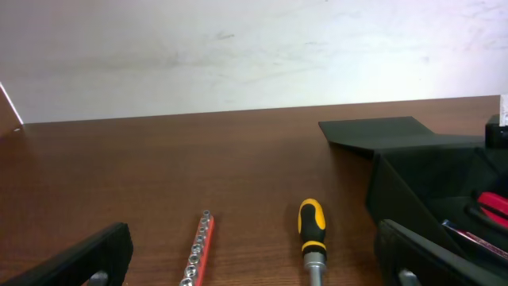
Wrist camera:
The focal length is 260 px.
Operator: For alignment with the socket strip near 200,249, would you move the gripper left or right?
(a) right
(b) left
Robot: b
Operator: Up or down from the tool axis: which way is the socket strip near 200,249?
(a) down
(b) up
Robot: a
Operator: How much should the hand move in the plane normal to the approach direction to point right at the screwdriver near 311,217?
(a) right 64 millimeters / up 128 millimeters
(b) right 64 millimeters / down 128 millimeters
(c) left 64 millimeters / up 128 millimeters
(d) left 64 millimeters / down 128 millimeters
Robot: b
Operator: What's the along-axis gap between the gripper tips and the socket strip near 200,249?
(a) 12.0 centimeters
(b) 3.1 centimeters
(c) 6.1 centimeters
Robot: a
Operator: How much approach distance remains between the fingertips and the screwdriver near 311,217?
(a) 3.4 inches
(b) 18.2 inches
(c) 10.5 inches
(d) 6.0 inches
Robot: d
